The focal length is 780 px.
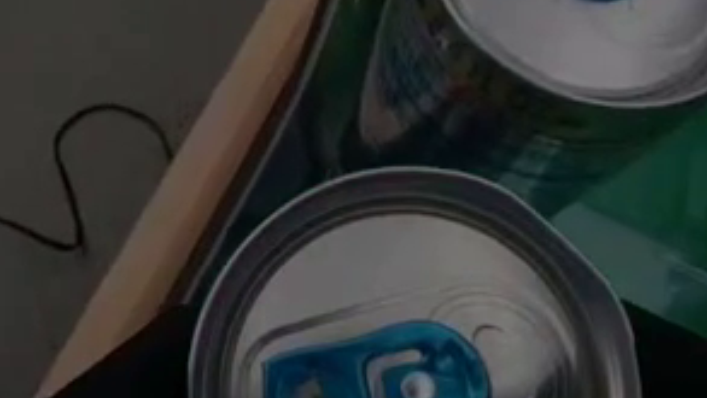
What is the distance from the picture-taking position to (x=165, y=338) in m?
0.09

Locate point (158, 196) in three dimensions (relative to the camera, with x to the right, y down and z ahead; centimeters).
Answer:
(-5.8, -0.1, 22.7)

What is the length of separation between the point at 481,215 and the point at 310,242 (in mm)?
20

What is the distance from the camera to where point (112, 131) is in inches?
44.96

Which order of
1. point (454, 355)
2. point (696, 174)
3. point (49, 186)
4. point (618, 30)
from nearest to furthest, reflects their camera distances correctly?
point (454, 355), point (618, 30), point (696, 174), point (49, 186)

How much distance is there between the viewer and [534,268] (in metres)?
0.09

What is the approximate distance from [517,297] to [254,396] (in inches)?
1.24

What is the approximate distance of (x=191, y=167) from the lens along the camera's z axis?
0.23 m

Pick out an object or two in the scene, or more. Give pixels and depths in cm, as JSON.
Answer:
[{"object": "blue can", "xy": [413, 396], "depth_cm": 8.4}]

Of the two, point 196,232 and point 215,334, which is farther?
point 196,232

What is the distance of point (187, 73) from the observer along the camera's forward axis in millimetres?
1188

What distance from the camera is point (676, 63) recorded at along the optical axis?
10.8cm

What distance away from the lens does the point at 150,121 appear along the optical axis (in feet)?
3.79

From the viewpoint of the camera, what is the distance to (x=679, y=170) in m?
0.26

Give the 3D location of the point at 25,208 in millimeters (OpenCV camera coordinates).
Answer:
(-468, 14, 1085)

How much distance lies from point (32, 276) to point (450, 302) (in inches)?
42.38

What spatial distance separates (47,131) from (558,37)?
1128 mm

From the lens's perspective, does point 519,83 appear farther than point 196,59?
No
